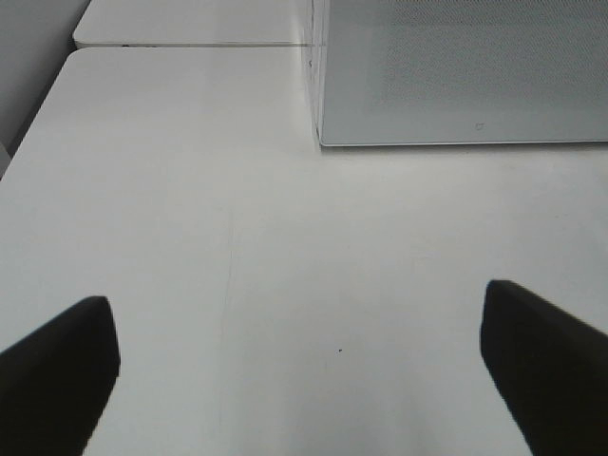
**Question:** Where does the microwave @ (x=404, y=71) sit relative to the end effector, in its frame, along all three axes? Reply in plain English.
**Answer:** 10.5 cm to the right, 3.3 cm up and 37.4 cm forward, gripper frame.

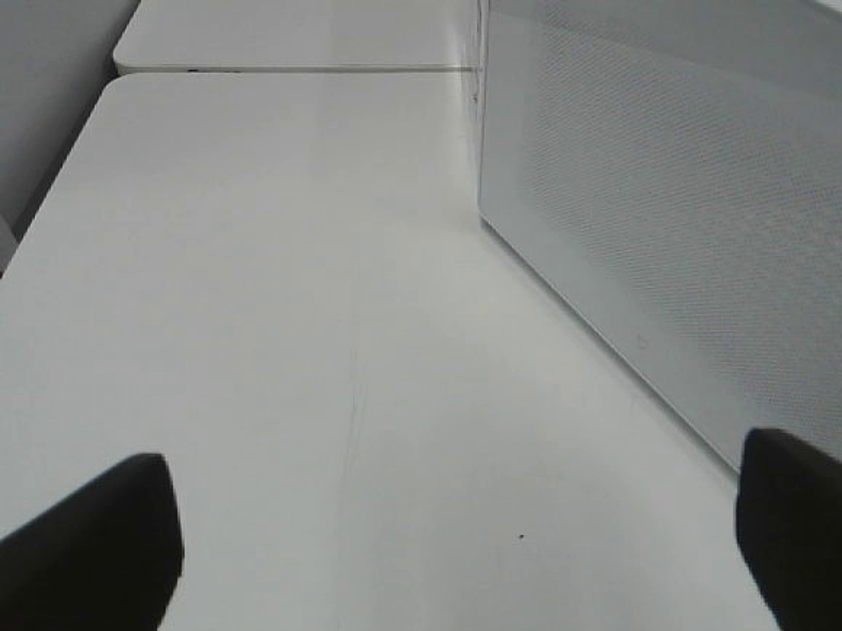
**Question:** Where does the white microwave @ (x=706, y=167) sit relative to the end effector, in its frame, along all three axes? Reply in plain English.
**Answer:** 11.4 cm to the right, 2.0 cm up and 22.8 cm forward, gripper frame.

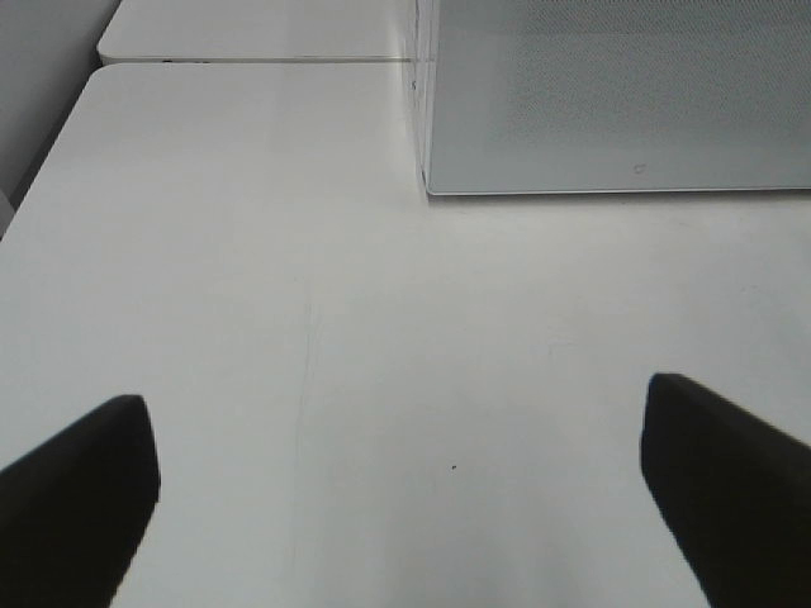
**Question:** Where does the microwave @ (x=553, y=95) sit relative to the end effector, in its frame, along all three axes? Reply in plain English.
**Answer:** 11.6 cm to the right, 3.3 cm up and 37.5 cm forward, gripper frame.

